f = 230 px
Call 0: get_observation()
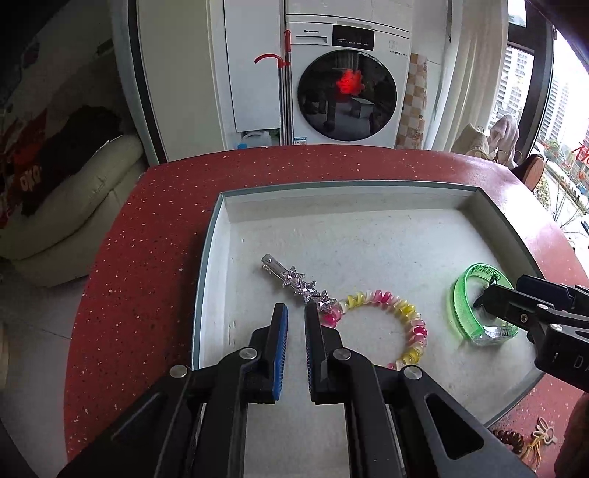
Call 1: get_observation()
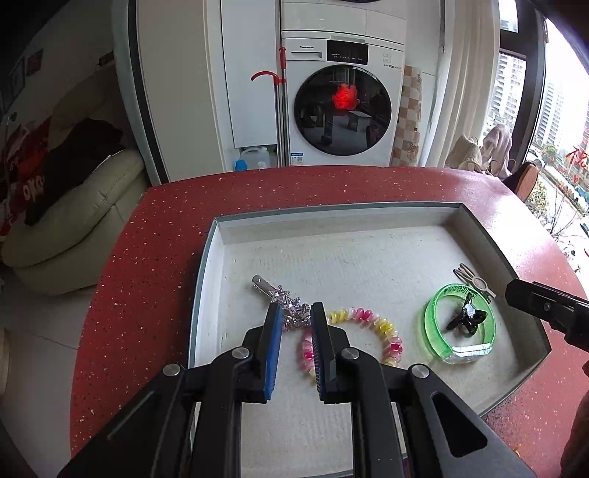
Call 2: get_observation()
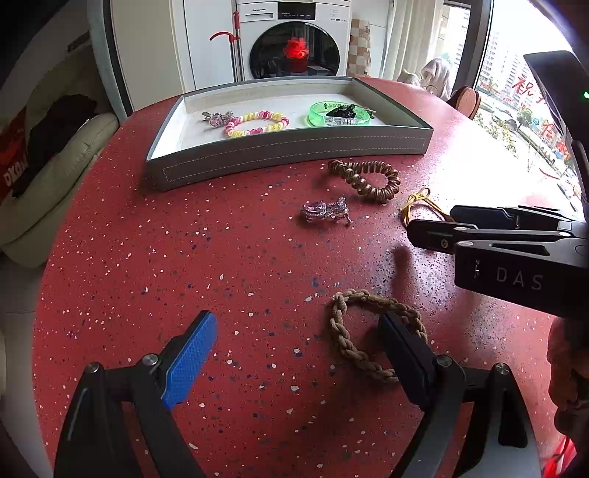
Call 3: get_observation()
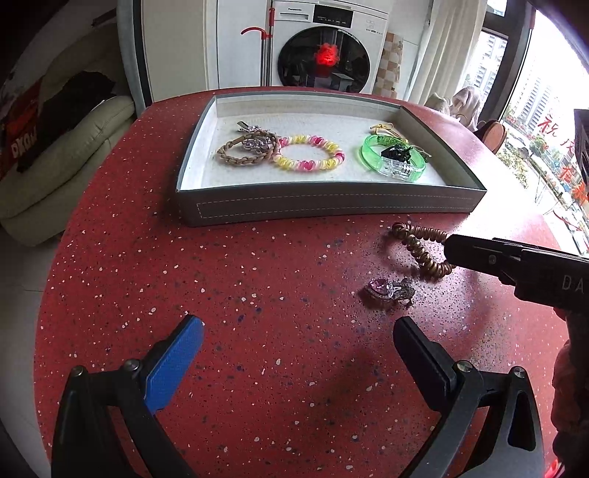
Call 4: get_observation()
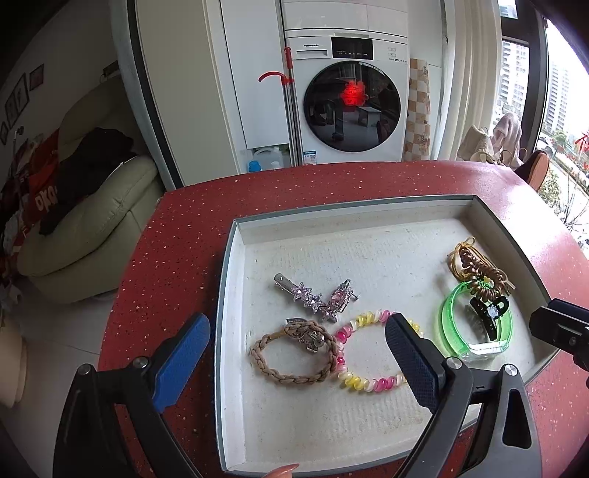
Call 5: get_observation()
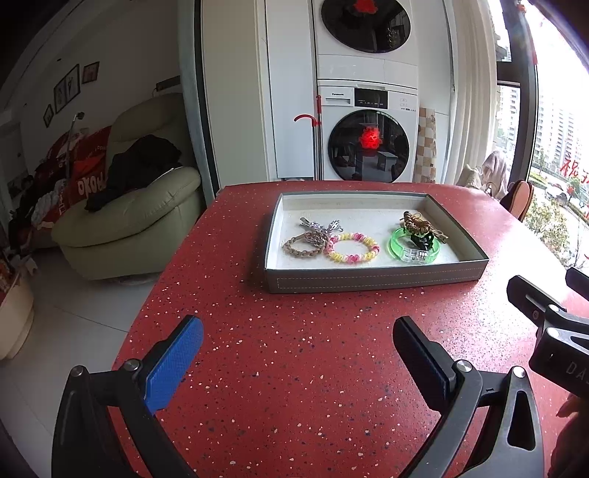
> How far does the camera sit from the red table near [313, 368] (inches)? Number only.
7.1
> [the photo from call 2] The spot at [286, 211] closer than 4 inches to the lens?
no
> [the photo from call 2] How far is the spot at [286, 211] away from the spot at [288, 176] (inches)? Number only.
1.7
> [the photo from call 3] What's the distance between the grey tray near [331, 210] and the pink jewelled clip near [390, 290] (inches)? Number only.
2.9
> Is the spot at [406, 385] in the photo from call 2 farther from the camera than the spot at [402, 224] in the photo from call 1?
no
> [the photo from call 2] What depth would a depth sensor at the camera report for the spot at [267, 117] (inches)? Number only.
9.7
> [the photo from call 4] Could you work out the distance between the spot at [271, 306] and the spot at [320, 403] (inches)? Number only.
3.5
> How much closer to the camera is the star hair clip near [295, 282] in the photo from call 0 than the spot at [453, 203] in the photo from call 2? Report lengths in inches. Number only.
0.9
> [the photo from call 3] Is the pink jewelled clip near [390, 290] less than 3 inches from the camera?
no
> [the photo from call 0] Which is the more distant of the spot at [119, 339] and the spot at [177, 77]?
spot at [177, 77]
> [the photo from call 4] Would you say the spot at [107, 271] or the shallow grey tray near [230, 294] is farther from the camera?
spot at [107, 271]
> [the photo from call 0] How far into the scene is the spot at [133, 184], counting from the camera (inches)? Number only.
27.0
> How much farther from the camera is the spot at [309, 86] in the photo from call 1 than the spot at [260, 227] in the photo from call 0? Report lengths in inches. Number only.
24.9
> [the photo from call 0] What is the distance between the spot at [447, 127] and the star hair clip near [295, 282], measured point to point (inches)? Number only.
48.6
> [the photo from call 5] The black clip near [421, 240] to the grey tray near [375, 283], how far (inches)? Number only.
4.5
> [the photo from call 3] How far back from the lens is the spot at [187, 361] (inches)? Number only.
3.4
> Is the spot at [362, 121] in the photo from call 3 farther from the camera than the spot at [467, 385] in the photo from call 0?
yes
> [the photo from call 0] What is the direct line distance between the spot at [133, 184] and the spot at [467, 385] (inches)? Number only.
40.0
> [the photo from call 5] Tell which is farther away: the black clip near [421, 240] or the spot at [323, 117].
spot at [323, 117]
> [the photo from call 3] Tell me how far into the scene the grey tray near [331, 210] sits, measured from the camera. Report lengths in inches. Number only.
6.6
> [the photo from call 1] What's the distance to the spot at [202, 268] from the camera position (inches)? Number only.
6.6
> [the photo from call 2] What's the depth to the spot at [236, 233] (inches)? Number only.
6.0
